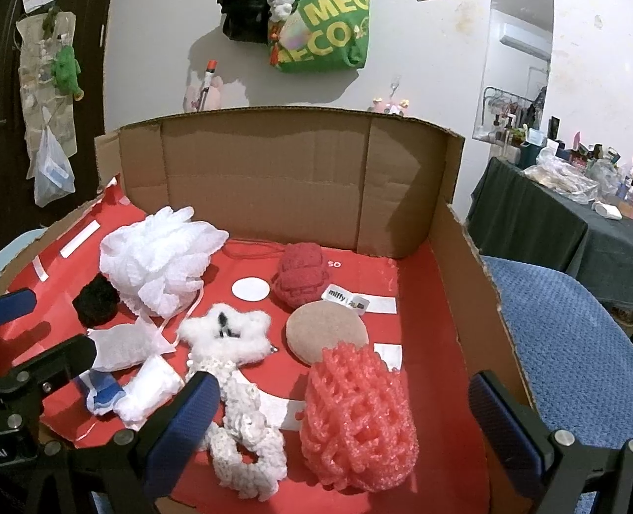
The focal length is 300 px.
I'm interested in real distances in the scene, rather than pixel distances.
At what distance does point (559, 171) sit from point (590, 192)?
0.412 feet

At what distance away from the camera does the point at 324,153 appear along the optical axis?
0.854ft

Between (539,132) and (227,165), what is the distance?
1.123 m

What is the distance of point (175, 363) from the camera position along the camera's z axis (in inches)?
6.80

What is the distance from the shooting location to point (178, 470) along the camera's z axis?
64 millimetres

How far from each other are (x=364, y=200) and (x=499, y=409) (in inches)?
8.85

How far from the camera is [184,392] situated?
3.35 inches

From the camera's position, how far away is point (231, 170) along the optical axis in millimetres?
282

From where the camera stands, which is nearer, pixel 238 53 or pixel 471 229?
pixel 238 53

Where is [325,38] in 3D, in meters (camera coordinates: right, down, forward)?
(0.011, -0.719, 0.801)

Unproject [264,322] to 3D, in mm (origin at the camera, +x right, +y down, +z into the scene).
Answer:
(-35, 43, 196)

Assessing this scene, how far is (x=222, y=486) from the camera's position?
108 mm

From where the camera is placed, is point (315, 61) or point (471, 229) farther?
point (471, 229)

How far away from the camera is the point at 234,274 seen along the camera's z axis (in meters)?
0.266

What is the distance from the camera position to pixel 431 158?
243 mm

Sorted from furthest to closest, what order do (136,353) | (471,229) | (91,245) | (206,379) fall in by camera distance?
1. (471,229)
2. (91,245)
3. (136,353)
4. (206,379)

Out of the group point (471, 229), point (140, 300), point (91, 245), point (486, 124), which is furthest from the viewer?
point (471, 229)

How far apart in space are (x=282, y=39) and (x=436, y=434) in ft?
3.590

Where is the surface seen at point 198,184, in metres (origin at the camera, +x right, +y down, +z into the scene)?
(-0.124, -0.078, 0.295)

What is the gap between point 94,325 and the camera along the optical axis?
19.4 cm

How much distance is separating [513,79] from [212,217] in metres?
1.215

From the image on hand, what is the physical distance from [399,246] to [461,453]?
0.204 metres

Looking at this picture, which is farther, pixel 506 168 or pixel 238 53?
pixel 238 53
